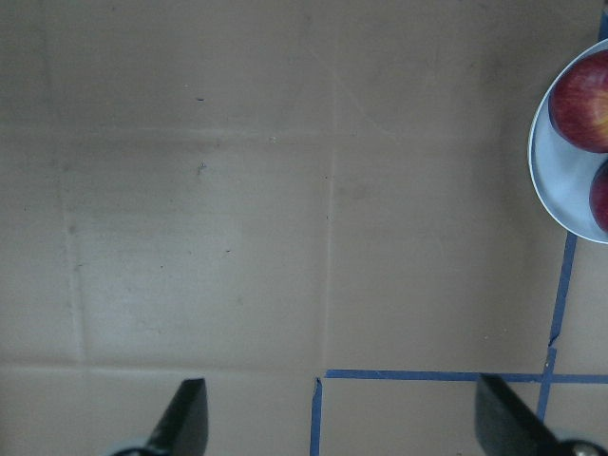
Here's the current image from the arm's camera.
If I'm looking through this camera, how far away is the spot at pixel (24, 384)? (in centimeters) 45.7cm
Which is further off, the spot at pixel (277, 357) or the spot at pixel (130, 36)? the spot at pixel (277, 357)
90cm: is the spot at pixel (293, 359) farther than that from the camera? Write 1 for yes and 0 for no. 0
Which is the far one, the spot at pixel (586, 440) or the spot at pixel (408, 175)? the spot at pixel (586, 440)
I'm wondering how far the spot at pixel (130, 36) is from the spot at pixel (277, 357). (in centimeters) 33.1cm
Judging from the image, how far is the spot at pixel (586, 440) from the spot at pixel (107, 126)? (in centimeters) 58.5cm
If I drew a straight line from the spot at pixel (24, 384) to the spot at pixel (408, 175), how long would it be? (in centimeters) 44.8cm
